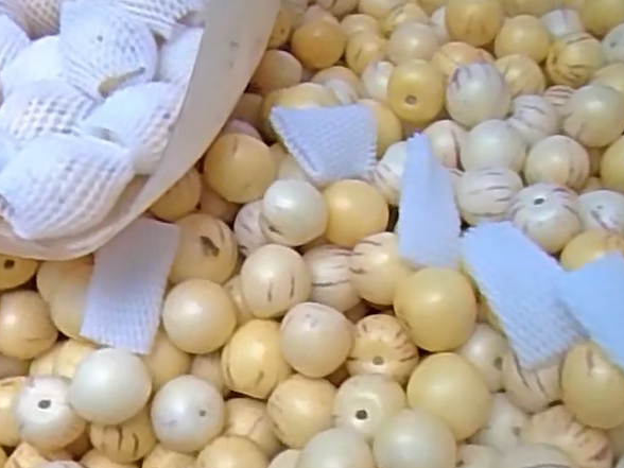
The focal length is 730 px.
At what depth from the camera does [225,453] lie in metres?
0.537

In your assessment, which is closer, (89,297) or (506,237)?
(506,237)

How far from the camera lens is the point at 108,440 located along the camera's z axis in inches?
21.89

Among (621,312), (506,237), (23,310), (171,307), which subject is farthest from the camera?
(23,310)

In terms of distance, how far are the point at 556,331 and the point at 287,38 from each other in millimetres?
449

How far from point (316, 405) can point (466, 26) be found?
40.8cm

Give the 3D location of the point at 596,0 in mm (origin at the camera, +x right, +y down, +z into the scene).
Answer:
(285, -234, 722)

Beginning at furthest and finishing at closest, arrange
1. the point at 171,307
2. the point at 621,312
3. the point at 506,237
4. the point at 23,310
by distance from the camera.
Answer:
1. the point at 23,310
2. the point at 171,307
3. the point at 506,237
4. the point at 621,312

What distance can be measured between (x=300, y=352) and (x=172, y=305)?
10.5 centimetres

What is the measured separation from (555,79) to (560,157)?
14.2cm

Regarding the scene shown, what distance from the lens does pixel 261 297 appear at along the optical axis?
1.835ft

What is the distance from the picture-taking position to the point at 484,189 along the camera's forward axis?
1.887 ft

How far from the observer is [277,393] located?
1.802ft

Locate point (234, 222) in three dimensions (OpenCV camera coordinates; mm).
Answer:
(-67, -10, 629)

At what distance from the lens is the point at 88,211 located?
518 mm

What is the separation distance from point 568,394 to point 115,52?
16.14 inches

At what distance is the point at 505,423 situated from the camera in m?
0.516

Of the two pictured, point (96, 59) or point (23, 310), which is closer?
point (96, 59)

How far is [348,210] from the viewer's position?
1.976ft

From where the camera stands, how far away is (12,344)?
2.051 ft

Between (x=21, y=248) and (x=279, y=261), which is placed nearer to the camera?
(x=21, y=248)

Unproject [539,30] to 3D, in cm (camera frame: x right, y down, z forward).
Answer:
(22.5, -20.1, 71.4)

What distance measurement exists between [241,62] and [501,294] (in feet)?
0.888
